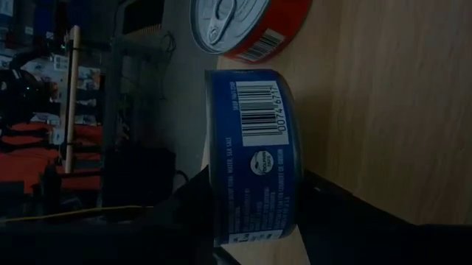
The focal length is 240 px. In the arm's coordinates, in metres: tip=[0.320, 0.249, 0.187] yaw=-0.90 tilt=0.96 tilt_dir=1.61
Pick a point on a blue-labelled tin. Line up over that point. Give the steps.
Blue-labelled tin: at (256, 177)
Going straight down, the gripper lands at: (313, 175)
Offset right in the picture ≈ 0.019 m (measured parallel to the ground, though from here the point appears left of the landing spot)
Offset up in the picture ≈ 0.000 m
Picture right, in the arm's axes = (cos(yaw), sin(yaw)) = (cos(-0.90), sin(-0.90)) = (0.622, -0.783)
Picture up, in the arm's axes = (-sin(yaw), cos(yaw)) = (0.783, 0.622)
Move = offset right × picture right + offset up × picture up = 0.019 × (0.622, -0.783) + 0.000 × (0.783, 0.622) = (0.012, -0.015) m
Goal = tip + move = (0.320, 0.249) + (0.012, -0.015) = (0.332, 0.234) m
Distance to move = √(0.012² + (-0.015)²) = 0.019 m
Lined up already (within 0.02 m)? 0.019 < 0.02, so yes
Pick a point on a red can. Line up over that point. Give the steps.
Red can: at (245, 29)
Going straight down, the gripper lands at: (313, 175)
Offset right in the picture ≈ -0.013 m
Offset up in the picture ≈ 0.082 m
Picture right, in the arm's axes = (cos(yaw), sin(yaw)) = (cos(-0.90), sin(-0.90)) = (0.622, -0.783)
Picture up, in the arm's axes = (-sin(yaw), cos(yaw)) = (0.783, 0.622)
Move = offset right × picture right + offset up × picture up = -0.013 × (0.622, -0.783) + 0.082 × (0.783, 0.622) = (0.056, 0.061) m
Goal = tip + move = (0.320, 0.249) + (0.056, 0.061) = (0.376, 0.310) m
Distance to move = √(0.056² + 0.061²) = 0.083 m
Lined up already (within 0.02 m)? 0.083 ≥ 0.02, so no
